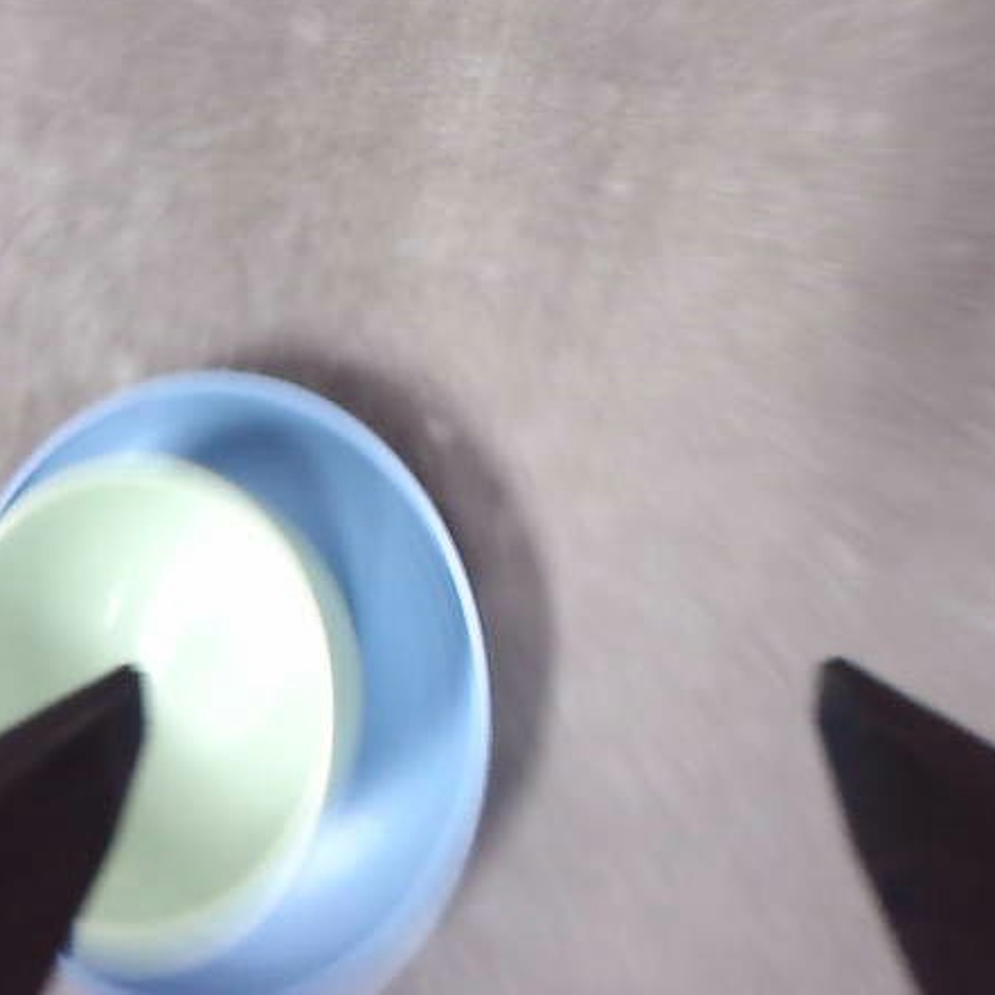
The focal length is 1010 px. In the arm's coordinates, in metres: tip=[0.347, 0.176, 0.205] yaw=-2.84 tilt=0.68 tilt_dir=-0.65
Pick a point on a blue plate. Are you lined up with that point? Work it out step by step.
Blue plate: pixel (381, 872)
Spot straight below the gripper: (743, 657)
Offset right in the image ~ -0.107 m
Offset up in the image ~ -0.064 m
Image right, in the arm's axes = (cos(yaw), sin(yaw)) = (cos(-2.84), sin(-2.84)) = (-0.955, -0.297)
Image up, in the arm's axes = (-sin(yaw), cos(yaw)) = (0.297, -0.955)
Move = offset right * image right + offset up * image up = -0.107 * (-0.955, -0.297) + (-0.064) * (0.297, -0.955) = (0.083, 0.093) m
Goal = tip + move = (0.347, 0.176) + (0.083, 0.093) = (0.430, 0.269) m
Length of the move = sqrt(0.083**2 + 0.093**2) = 0.125 m
Lined up (within 0.02 m)? 0.125 >= 0.02, so no
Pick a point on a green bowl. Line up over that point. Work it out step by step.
Green bowl: pixel (145, 566)
Spot straight below the gripper: (743, 657)
Offset right in the image ~ -0.183 m
Offset up in the image ~ 0.025 m
Image right, in the arm's axes = (cos(yaw), sin(yaw)) = (cos(-2.84), sin(-2.84)) = (-0.955, -0.297)
Image up, in the arm's axes = (-sin(yaw), cos(yaw)) = (0.297, -0.955)
Move = offset right * image right + offset up * image up = -0.183 * (-0.955, -0.297) + 0.025 * (0.297, -0.955) = (0.182, 0.030) m
Goal = tip + move = (0.347, 0.176) + (0.182, 0.030) = (0.529, 0.206) m
Length of the move = sqrt(0.182**2 + 0.030**2) = 0.184 m
Lined up before moving (within 0.02 m)? 0.184 >= 0.02, so no
